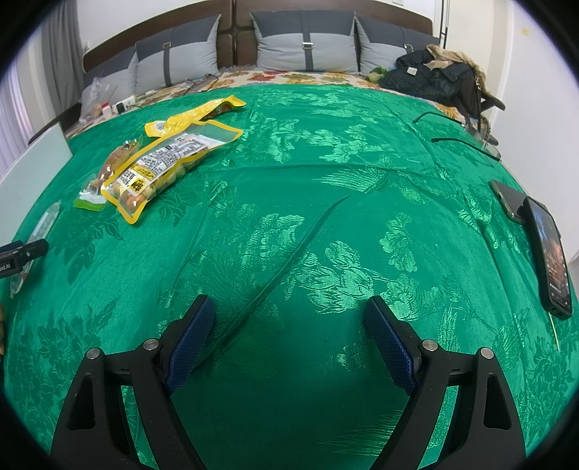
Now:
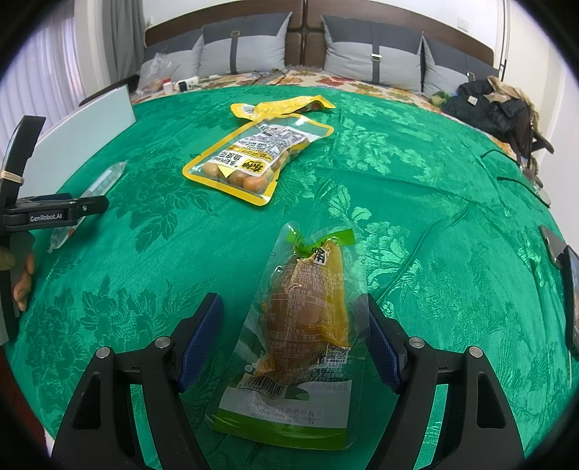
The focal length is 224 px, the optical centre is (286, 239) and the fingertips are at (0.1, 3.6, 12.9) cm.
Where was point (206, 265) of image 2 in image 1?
[113, 287]
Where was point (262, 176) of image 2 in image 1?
[140, 195]
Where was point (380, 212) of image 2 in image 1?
[270, 204]
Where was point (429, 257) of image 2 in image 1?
[326, 242]
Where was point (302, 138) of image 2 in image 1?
[200, 147]
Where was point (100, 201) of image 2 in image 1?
[40, 244]
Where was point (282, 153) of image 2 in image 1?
[170, 168]
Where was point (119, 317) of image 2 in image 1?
[61, 343]
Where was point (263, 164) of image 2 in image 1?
[144, 183]
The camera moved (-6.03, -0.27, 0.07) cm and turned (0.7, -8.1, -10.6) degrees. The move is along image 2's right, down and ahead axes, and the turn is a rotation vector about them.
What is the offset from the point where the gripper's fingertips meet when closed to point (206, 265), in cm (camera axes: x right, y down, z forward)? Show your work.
Same point in image 1: (113, 287)
Lens distortion: too large to triangulate
Estimated depth: about 14.2 cm
Right of the camera: about -5.4 cm
Down from the camera: about 1.8 cm
Offset = (right, down, depth) - fingertips = (-5.4, 1.8, 14.2) - (0.1, 3.6, 12.9) = (-5.5, -1.8, 1.3) cm
Between the fingers? no
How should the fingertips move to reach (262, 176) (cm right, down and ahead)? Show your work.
Same point in image 1: (140, 195)
Lens distortion: too large to triangulate
Estimated depth: about 17.5 cm
Right of the camera: about -2.0 cm
Down from the camera: about -5.1 cm
Offset = (right, down, depth) - fingertips = (-2.0, -5.1, 17.5) - (0.1, 3.6, 12.9) = (-2.1, -8.7, 4.6) cm
Between the fingers? no
